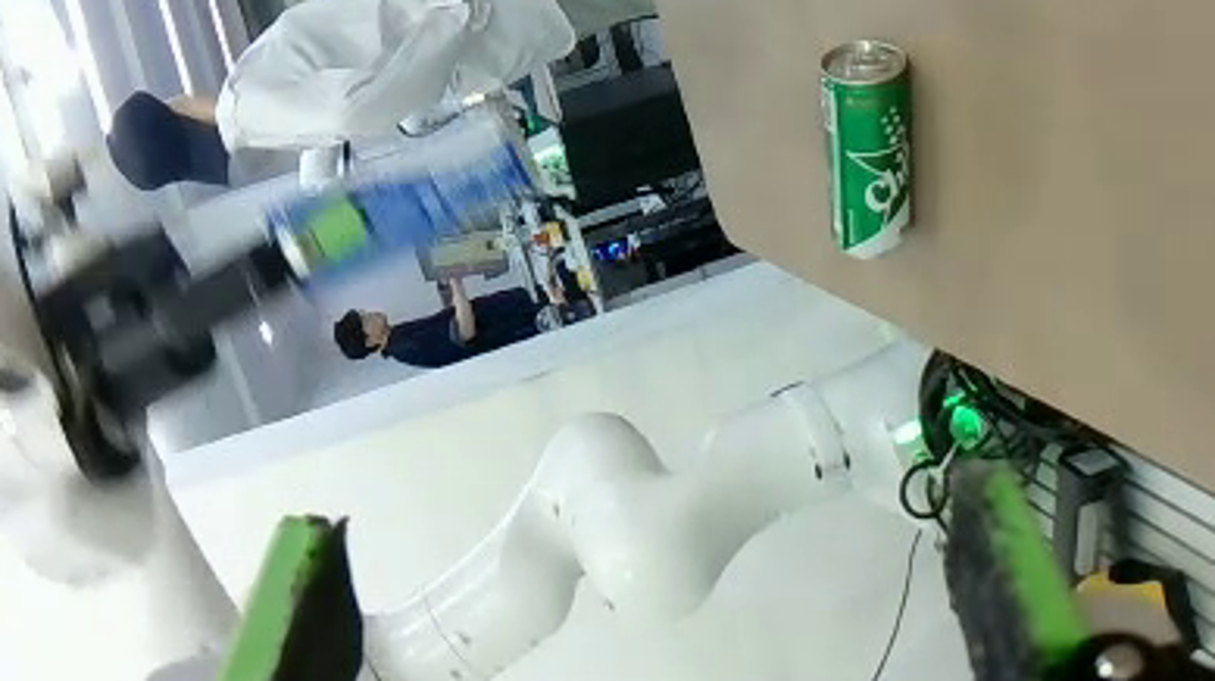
Q: Along whichever side is longest, how long is the green can?
A: 0.135 meters.
Q: The green can — how wide is it in reality?
A: 0.050 meters.
Q: How far does the camera sit from the green can?
A: 0.669 meters.
